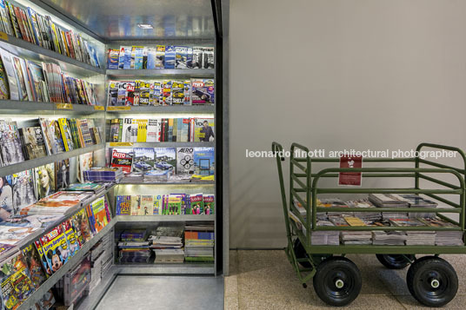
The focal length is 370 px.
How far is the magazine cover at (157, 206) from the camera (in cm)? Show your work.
Opposite edges: (158, 195), (157, 215)
True size ≈ 19.6 cm
Apparent size = sqrt((158 - 157)^2 + (215 - 195)^2) = 20 px
Distance from the camera = focal length * true size / apparent size = 370 * 19.6 / 20 = 362.6 cm
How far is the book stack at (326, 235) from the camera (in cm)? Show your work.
Opposite edges: (311, 232), (339, 232)
True size ≈ 22.6 cm
Apparent size = 339 - 311 = 28 px
Distance from the camera = focal length * true size / apparent size = 370 * 22.6 / 28 = 298.6 cm
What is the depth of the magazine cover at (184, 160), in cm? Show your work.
Opposite edges: (185, 147), (185, 174)
True size ≈ 26.5 cm
Apparent size = 174 - 147 = 27 px
Distance from the camera = focal length * true size / apparent size = 370 * 26.5 / 27 = 363.1 cm
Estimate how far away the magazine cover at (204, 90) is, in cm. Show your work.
Opposite edges: (203, 79), (202, 104)
True size ≈ 24.1 cm
Apparent size = sqrt((203 - 202)^2 + (104 - 79)^2) = 25 px
Distance from the camera = focal length * true size / apparent size = 370 * 24.1 / 25 = 356.7 cm
